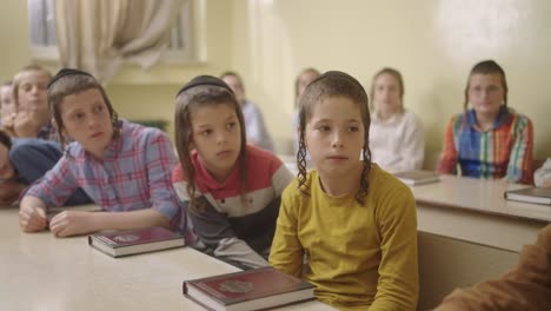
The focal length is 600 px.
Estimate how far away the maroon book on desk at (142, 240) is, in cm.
169.3
